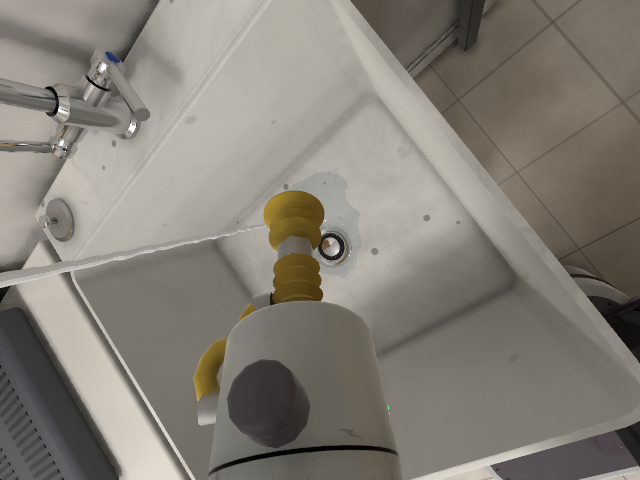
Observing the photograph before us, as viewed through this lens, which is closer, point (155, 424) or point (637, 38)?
point (155, 424)

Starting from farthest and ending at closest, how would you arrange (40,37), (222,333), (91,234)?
(222,333)
(91,234)
(40,37)

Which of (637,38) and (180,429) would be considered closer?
(180,429)

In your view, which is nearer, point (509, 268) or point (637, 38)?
point (509, 268)

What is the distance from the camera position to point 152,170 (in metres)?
0.40

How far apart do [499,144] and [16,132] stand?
3.729 ft

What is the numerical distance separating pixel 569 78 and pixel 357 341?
1.18 meters

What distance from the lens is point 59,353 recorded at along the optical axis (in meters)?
0.56

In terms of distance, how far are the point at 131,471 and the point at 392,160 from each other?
0.73 meters

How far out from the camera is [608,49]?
2.736ft

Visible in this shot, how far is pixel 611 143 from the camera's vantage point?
86.3cm

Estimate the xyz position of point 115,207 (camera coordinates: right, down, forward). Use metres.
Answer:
(-0.288, -0.046, 0.425)

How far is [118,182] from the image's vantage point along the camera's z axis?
414 mm

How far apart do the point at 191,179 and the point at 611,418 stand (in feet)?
1.80

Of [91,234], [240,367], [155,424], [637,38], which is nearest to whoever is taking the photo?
[240,367]

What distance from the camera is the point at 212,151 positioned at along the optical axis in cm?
44.4

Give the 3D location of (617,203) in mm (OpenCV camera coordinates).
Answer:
(866, -106, 878)

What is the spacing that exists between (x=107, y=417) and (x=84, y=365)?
0.10 meters

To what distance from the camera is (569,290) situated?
23.9 cm

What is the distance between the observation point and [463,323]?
1.744 ft

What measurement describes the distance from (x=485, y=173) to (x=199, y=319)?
0.57m

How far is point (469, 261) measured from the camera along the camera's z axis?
1.796 ft

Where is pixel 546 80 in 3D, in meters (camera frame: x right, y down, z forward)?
(0.672, -0.473, 0.895)
